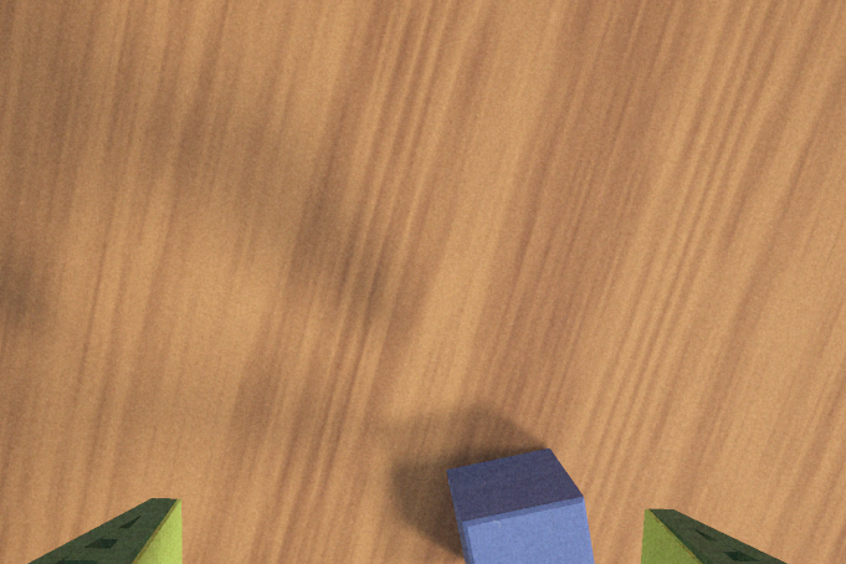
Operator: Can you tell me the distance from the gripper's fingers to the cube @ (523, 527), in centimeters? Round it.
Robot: 4cm
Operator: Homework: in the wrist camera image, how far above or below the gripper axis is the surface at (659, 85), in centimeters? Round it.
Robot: 8cm up
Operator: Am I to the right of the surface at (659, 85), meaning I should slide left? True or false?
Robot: false
